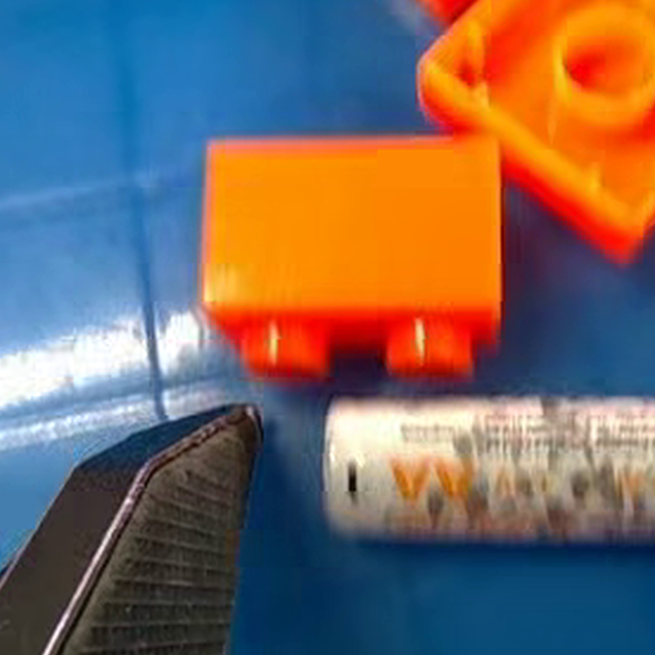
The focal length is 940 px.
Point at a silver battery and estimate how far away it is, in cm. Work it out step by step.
Location: (563, 473)
Edge pixels: (562, 399), (562, 542)
Apparent size = 542 - 399 = 143 px
Actual size ≈ 1.5 cm
Distance = focal length × actual size / apparent size = 940 × 1.5 / 143 = 9.9 cm
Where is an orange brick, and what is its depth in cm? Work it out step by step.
Location: (352, 247)
Edge pixels: (202, 255), (501, 255)
Apparent size = 501 - 202 = 299 px
Actual size ≈ 3.0 cm
Distance = focal length × actual size / apparent size = 940 × 3.0 / 299 = 9.4 cm
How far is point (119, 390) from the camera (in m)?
0.108
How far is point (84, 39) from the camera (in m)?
0.119
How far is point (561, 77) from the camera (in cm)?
10.0
